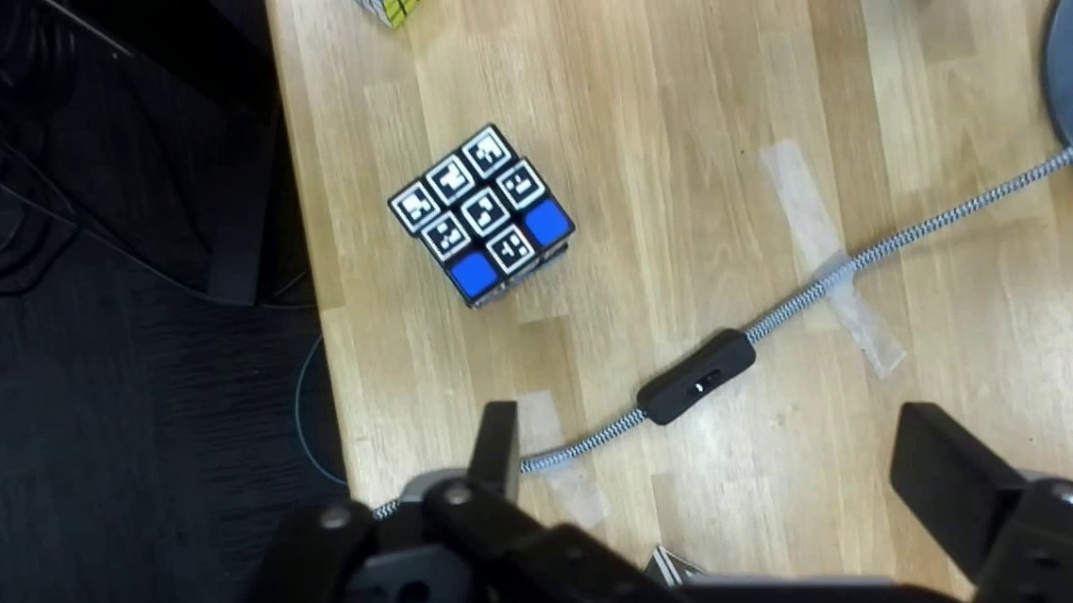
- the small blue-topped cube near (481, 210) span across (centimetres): 5.4
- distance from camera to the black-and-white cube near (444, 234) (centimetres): 28.0
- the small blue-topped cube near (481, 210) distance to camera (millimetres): 281
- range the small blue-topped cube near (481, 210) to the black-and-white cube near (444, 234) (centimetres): 1.8
